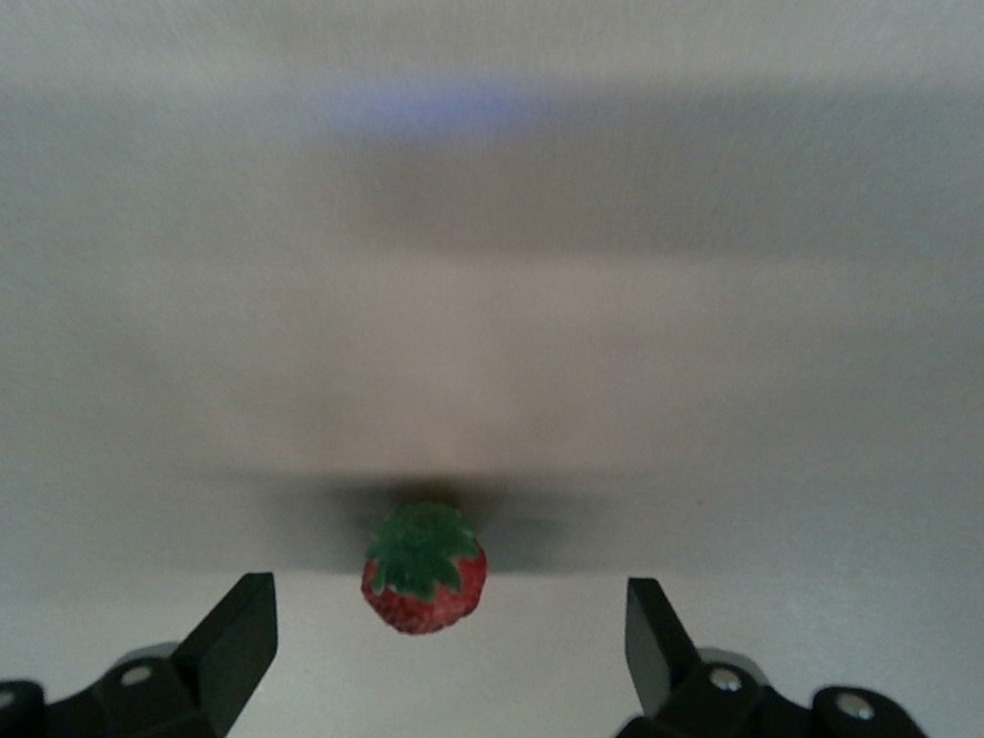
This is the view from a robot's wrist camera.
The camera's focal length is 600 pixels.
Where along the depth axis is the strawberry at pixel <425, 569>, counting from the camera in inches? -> 5.6 in.
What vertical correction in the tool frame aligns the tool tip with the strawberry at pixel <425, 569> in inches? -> Up by 0.6 in.
